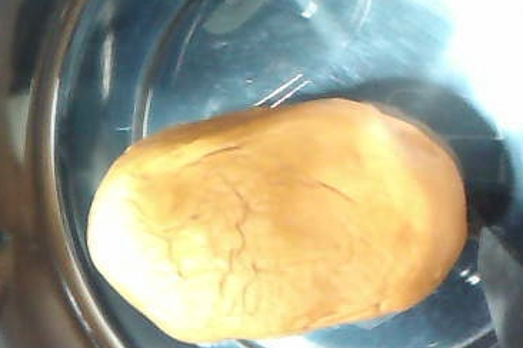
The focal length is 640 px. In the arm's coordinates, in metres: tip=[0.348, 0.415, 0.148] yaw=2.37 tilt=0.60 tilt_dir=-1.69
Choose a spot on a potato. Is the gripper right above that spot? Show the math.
Potato: pixel (277, 214)
Where the gripper would land: (264, 247)
Error right in the picture ≈ 0.003 m
Error up in the picture ≈ 0.006 m
Picture right, in the arm's axes = (cos(yaw), sin(yaw)) = (cos(2.37), sin(2.37)) = (-0.717, 0.697)
Picture up, in the arm's axes = (-sin(yaw), cos(yaw)) = (-0.697, -0.717)
Move = error right × picture right + error up × picture up = 0.003 × (-0.717, 0.697) + 0.006 × (-0.697, -0.717) = (-0.006, -0.002) m
New position = tip + move = (0.348, 0.415) + (-0.006, -0.002) = (0.342, 0.413) m
Length of the move = √((-0.006)² + (-0.002)²) = 0.006 m
Lined up (within 0.02 m)? 0.006 < 0.02, so yes
